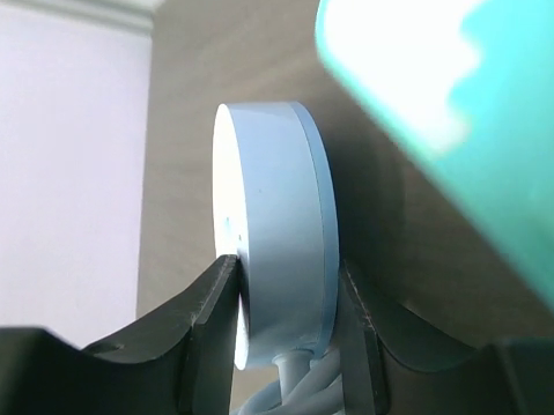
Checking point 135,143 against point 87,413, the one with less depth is point 87,413.
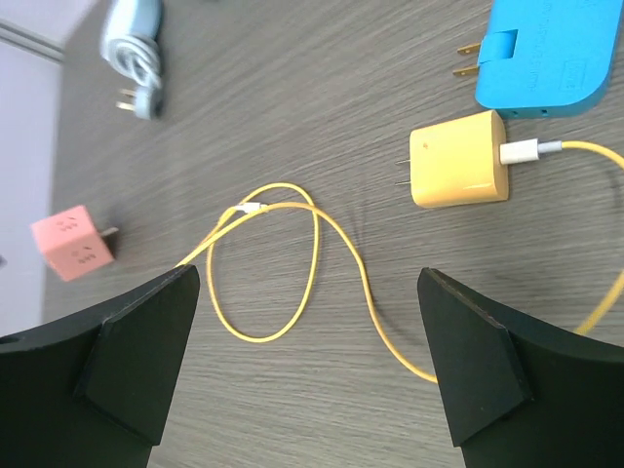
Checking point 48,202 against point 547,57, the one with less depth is point 547,57.
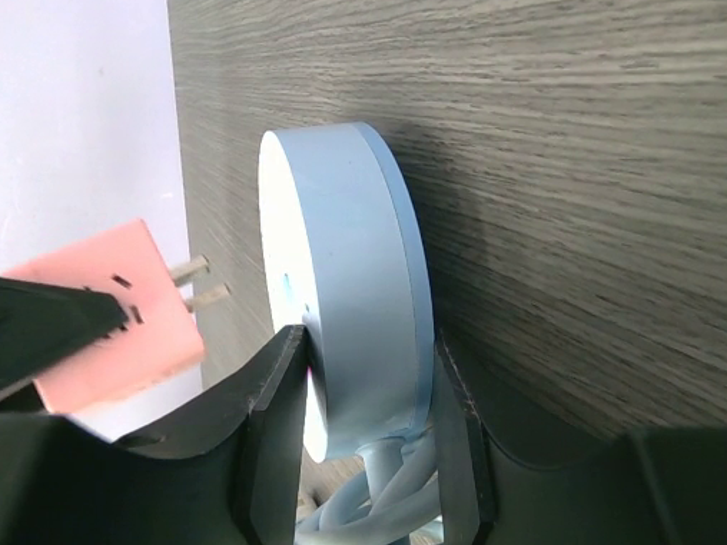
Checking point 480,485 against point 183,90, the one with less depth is point 480,485.
